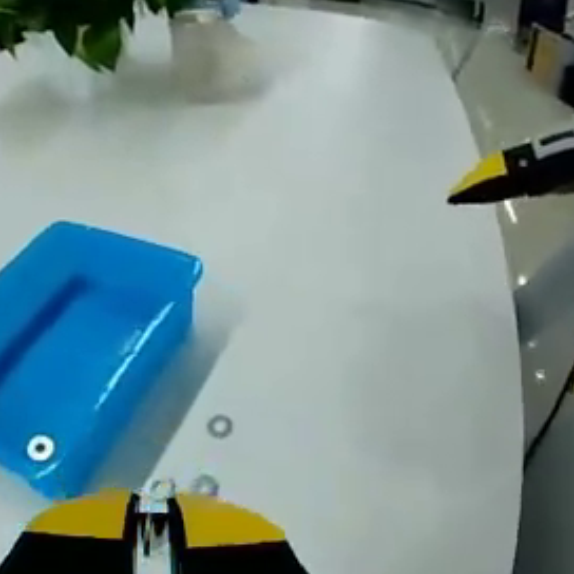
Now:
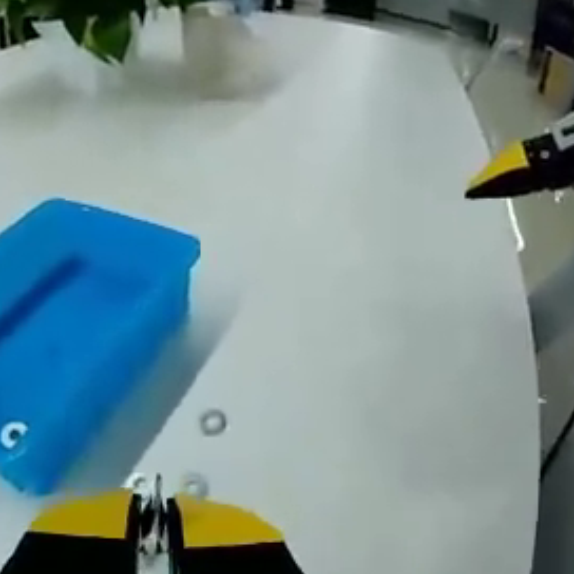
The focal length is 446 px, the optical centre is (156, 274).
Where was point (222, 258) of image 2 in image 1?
[222, 270]
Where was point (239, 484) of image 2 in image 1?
[247, 482]
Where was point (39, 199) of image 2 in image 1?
[45, 223]
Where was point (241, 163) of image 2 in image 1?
[235, 170]
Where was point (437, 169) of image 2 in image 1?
[426, 167]
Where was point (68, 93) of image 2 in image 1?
[61, 102]
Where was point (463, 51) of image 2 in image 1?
[450, 30]
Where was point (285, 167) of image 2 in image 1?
[278, 172]
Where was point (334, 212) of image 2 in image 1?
[326, 216]
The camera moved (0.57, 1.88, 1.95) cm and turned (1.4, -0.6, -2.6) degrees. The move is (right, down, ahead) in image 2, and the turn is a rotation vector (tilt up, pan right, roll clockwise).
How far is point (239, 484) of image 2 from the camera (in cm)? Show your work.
In image 1: (247, 482)
Lens distortion: too large to triangulate
Depth ≈ 20.0 cm
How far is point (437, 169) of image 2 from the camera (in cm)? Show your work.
In image 1: (426, 167)
Lens distortion: too large to triangulate
Depth ≈ 43.6 cm
